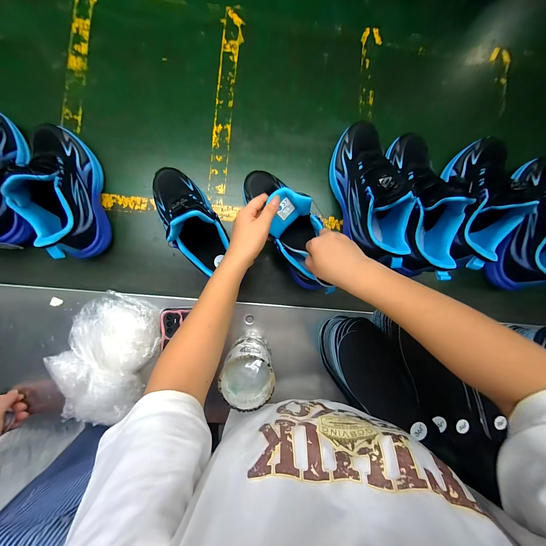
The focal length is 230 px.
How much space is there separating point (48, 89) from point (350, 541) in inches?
32.79

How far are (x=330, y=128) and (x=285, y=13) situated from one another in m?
0.284

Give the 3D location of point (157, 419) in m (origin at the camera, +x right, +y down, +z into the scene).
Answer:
(-0.112, 0.143, 0.227)

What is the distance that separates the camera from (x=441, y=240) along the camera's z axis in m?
0.433

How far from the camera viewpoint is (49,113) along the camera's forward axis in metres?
0.478

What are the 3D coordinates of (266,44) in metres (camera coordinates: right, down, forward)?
(-0.013, -0.494, 0.504)

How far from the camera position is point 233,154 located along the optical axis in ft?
1.601

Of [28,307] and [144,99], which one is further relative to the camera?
[144,99]

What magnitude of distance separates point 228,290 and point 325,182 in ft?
1.120

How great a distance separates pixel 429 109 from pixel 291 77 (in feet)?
1.082

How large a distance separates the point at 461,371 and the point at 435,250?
0.279 m

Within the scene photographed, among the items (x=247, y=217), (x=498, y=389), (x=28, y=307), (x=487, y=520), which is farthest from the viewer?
(x=28, y=307)

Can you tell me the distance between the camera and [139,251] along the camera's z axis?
464 mm

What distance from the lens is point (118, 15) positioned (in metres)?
0.495

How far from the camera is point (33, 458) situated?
2.360 feet

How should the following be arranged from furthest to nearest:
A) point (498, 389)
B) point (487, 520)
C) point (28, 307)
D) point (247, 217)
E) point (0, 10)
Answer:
point (0, 10) > point (28, 307) > point (247, 217) > point (498, 389) > point (487, 520)

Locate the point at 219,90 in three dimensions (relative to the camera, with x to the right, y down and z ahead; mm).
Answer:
(-113, -389, 495)

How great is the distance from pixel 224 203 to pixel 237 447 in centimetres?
41.4

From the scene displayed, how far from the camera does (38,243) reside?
1.147 ft

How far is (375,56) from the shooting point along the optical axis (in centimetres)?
52.3

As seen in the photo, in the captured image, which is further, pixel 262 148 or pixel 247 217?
pixel 262 148

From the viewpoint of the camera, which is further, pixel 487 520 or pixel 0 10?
pixel 0 10

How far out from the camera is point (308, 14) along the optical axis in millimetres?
524
